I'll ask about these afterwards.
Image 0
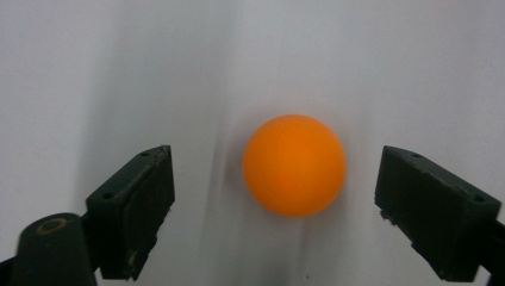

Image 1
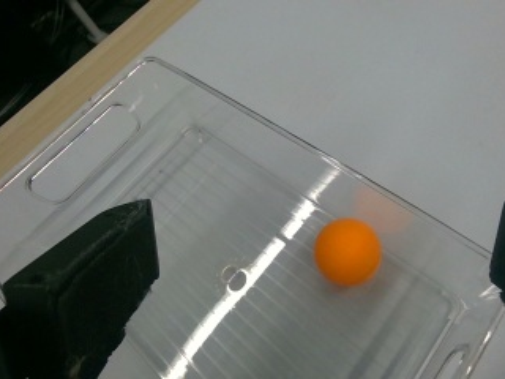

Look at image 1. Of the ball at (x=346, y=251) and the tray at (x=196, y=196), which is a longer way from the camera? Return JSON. {"answer": "tray"}
